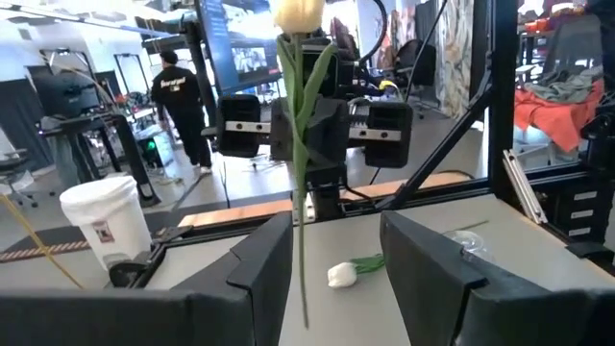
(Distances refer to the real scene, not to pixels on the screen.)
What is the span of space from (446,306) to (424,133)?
406.0 centimetres

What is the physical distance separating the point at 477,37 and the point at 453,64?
499 millimetres

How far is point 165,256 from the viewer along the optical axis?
635mm

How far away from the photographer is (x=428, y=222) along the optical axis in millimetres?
591

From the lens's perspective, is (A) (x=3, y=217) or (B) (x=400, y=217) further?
(A) (x=3, y=217)

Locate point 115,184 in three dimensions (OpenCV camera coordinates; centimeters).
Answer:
(-129.2, 5.3, 205.3)

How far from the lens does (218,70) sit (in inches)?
43.29

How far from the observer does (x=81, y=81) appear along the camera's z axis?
353.9cm

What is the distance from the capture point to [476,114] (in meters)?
0.59

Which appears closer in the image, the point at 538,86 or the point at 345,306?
the point at 345,306

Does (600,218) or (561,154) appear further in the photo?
(561,154)

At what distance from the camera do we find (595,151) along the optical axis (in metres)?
0.65

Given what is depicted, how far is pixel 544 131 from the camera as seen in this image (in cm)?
219.3

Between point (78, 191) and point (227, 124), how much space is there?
2.25 m

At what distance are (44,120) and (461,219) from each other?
4.29m

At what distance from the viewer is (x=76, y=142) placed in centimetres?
358.4

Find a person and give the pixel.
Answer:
(184, 107)

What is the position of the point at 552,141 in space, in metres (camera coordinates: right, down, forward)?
(1.764, -0.250, 2.244)
